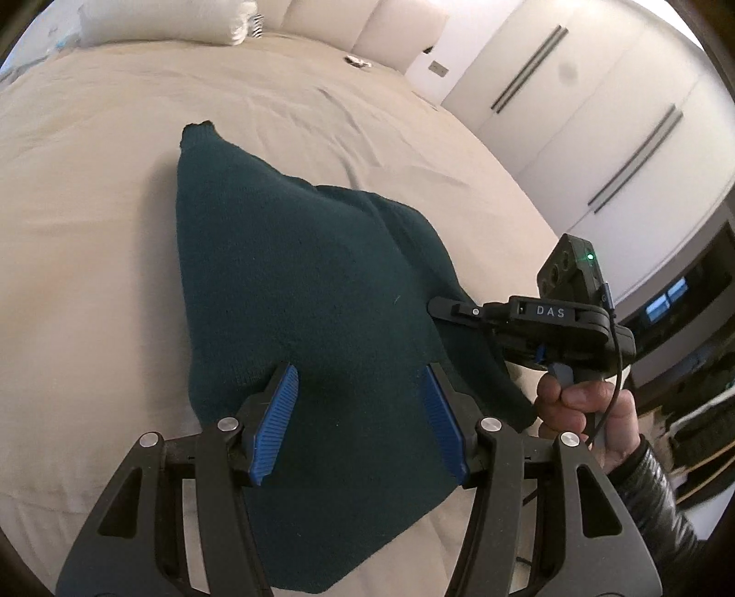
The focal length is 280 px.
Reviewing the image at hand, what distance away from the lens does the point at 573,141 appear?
141.5 centimetres

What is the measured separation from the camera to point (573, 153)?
1439 millimetres

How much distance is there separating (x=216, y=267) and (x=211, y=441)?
0.345 ft

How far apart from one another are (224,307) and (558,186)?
7.498 feet

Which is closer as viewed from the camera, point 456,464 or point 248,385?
point 456,464

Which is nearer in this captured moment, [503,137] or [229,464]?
[229,464]

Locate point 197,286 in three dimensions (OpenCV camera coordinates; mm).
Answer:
(-89, -7, 140)

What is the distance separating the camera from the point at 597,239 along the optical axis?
1435 mm

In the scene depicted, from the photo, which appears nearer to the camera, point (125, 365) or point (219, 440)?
point (219, 440)

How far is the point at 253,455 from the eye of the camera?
0.064 metres

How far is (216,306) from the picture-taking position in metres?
0.133

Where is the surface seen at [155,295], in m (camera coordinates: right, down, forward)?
(-0.158, -0.003, 0.180)

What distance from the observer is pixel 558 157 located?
5.067 feet

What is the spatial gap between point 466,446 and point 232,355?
0.341ft

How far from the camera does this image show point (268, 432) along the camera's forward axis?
0.078 meters

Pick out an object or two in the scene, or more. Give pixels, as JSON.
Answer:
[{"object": "padded headboard", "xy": [367, 27]}, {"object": "dark teal knitted garment", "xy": [294, 294]}, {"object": "beige bed", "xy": [91, 229]}]

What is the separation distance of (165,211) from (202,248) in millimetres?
140

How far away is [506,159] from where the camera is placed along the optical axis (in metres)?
1.903
